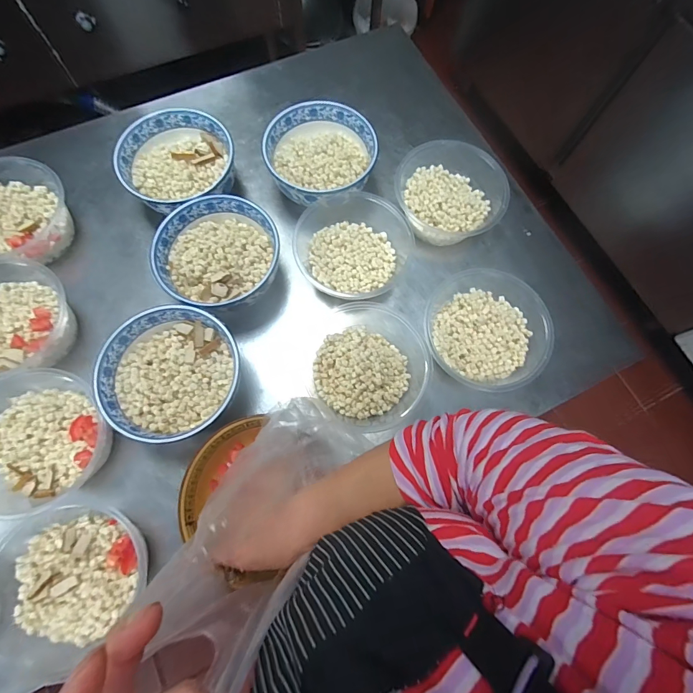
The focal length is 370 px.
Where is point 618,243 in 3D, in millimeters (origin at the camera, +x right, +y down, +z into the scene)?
(932, -353, 1267)

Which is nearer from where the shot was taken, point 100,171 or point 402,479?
point 402,479

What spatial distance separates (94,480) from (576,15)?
5.549 ft

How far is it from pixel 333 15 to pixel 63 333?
1.765 metres

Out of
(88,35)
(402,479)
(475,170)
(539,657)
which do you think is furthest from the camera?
(88,35)

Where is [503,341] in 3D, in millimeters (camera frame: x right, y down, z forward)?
(220, -7, 518)

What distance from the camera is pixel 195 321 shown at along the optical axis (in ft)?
1.617

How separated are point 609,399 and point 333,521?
1.407 m

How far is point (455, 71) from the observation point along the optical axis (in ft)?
5.569

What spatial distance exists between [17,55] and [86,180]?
981 mm

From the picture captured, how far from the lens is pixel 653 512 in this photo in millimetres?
173

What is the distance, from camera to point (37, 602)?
395mm

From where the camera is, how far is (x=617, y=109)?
3.673ft

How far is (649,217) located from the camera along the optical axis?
1160 mm

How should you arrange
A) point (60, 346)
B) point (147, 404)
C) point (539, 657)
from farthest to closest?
point (60, 346) → point (147, 404) → point (539, 657)

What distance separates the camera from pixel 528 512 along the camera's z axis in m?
0.215

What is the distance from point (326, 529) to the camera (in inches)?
13.00

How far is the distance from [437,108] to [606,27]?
2.763 ft

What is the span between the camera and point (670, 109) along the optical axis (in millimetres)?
1016

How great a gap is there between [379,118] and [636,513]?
0.701 metres

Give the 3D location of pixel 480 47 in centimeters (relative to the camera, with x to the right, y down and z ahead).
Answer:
(53.4, -119.6, 147.8)

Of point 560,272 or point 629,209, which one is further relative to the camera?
point 629,209

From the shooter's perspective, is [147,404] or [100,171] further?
[100,171]
